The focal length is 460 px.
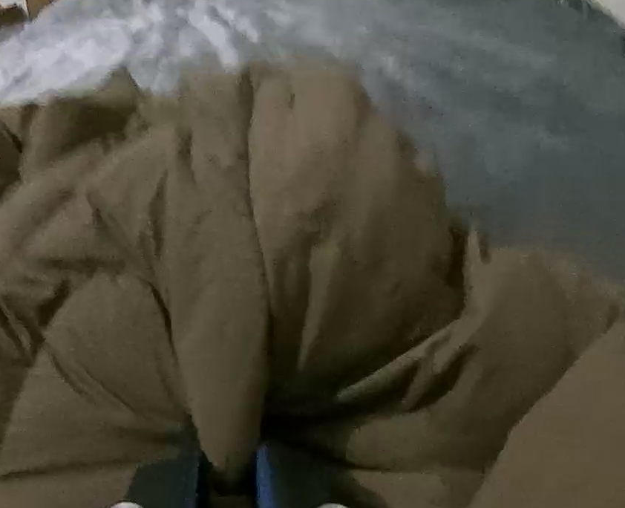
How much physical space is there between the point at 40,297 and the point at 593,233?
33.5cm

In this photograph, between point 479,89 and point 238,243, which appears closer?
point 238,243

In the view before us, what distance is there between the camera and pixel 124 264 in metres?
0.138

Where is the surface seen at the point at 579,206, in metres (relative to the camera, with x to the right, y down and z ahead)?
(0.209, -0.042, 0.312)

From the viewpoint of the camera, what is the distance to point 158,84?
1.719 ft

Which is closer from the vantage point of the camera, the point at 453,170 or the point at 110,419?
the point at 110,419

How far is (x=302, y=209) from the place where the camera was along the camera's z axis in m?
0.125

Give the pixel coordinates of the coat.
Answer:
[151, 266]

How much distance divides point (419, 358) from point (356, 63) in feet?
1.624

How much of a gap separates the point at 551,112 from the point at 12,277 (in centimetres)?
51.2

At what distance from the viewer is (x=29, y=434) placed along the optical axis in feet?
0.366

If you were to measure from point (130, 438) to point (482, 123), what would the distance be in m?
0.408

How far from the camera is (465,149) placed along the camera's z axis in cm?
37.0

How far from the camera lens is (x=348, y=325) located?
0.120 meters

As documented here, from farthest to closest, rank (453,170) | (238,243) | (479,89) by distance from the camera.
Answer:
1. (479,89)
2. (453,170)
3. (238,243)

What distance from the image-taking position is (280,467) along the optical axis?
0.296ft

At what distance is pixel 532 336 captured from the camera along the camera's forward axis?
4.94 inches

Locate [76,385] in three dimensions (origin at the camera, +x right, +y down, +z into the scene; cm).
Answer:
(-7.0, 3.9, 12.0)
